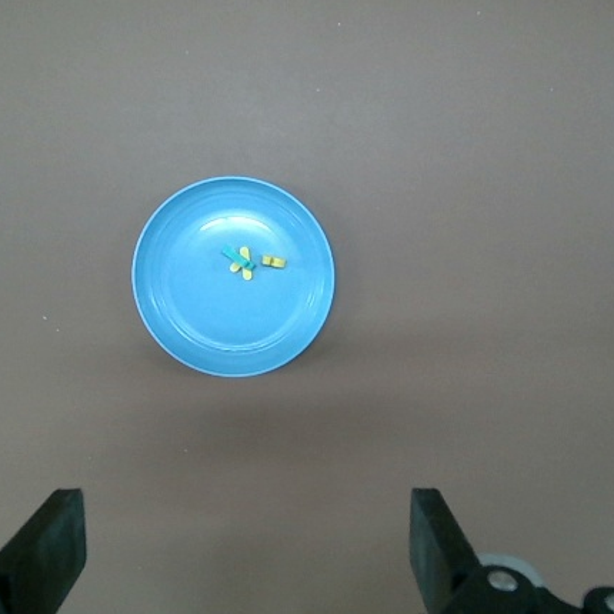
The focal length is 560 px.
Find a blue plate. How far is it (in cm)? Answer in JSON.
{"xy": [227, 324], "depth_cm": 56.3}
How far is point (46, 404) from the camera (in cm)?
58.3
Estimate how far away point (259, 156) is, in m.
0.551
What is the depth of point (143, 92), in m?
0.542
